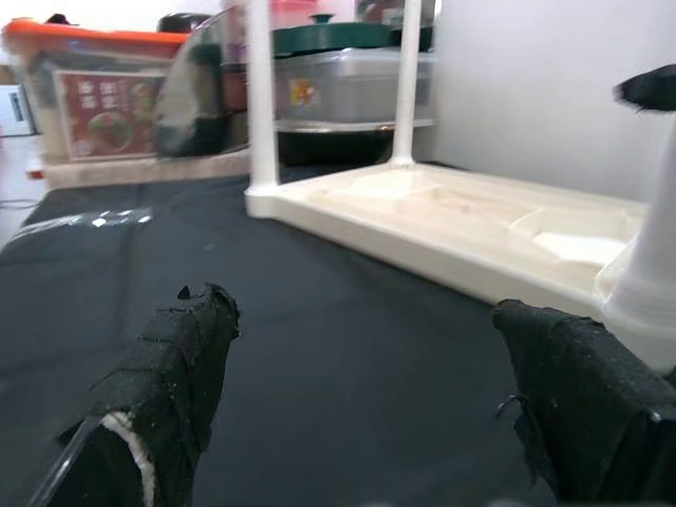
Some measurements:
The surface at column 56, row 107 has a depth from the camera of 901 mm.
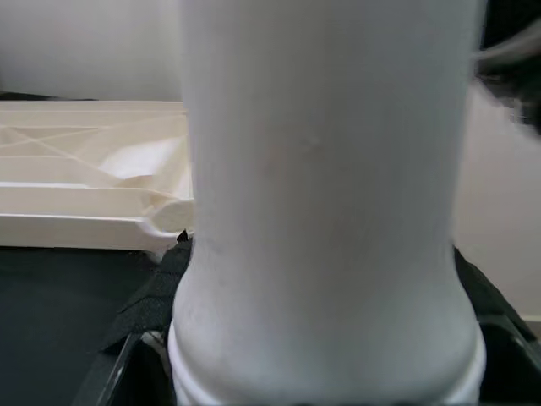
The surface at column 30, row 265 has a depth from the camera of 286 mm.
